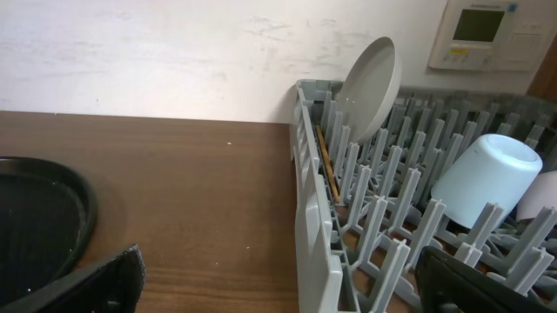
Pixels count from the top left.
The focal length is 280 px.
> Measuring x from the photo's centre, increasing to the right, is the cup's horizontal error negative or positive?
positive
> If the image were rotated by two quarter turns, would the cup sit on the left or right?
left
